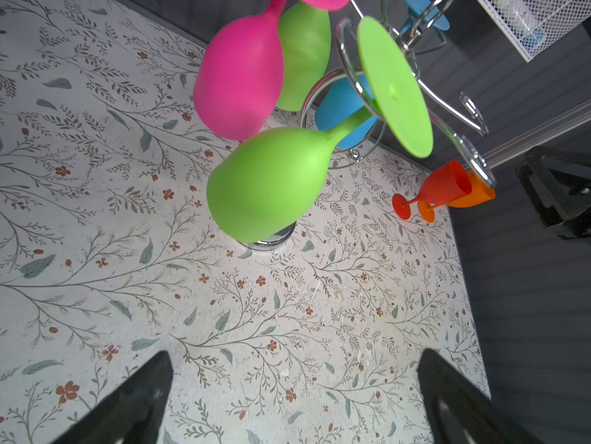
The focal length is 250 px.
greater camera distance (point (557, 111), point (336, 403)): Point (557, 111).
viewer distance to point (131, 244): 34.4 centimetres.
point (62, 319) observed depth: 28.5 centimetres.
